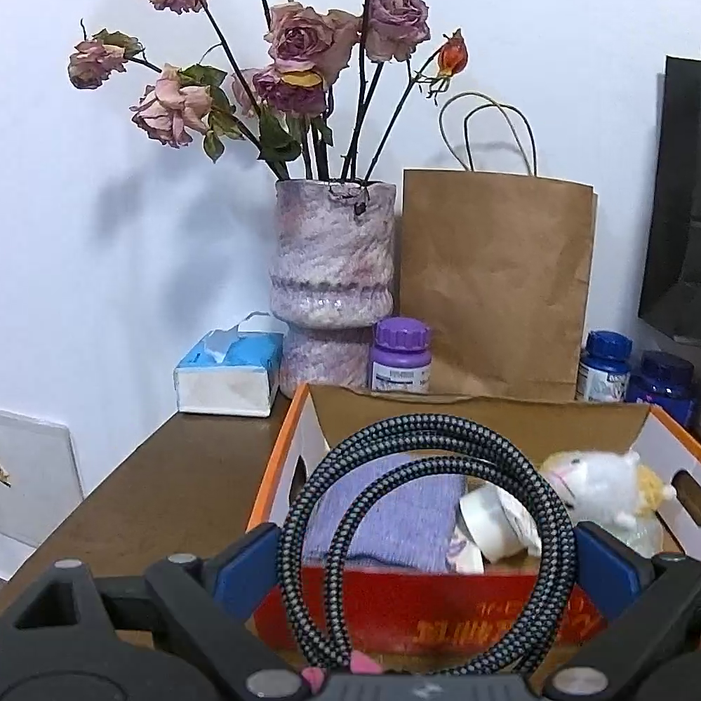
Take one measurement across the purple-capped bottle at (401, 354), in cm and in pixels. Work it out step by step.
Real size ≈ 6.2 cm
Edge pixels: (370, 353), (432, 356)
Size in the image = √((432 - 370)² + (356 - 353)²) = 62 px
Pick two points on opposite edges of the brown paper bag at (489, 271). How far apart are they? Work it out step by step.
Real size ≈ 20.4 cm
Edge pixels: (401, 265), (588, 278)
Size in the image = √((588 - 401)² + (278 - 265)²) = 187 px
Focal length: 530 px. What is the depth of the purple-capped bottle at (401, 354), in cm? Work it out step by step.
Depth = focal length · real size / size in the image = 530 · 6.2 / 62 = 53.0 cm
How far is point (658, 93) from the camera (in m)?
0.495
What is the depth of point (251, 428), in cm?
50.6
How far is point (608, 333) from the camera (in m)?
0.580
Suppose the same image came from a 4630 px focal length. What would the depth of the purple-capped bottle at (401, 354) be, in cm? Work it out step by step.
Depth = focal length · real size / size in the image = 4630 · 6.2 / 62 = 463.0 cm
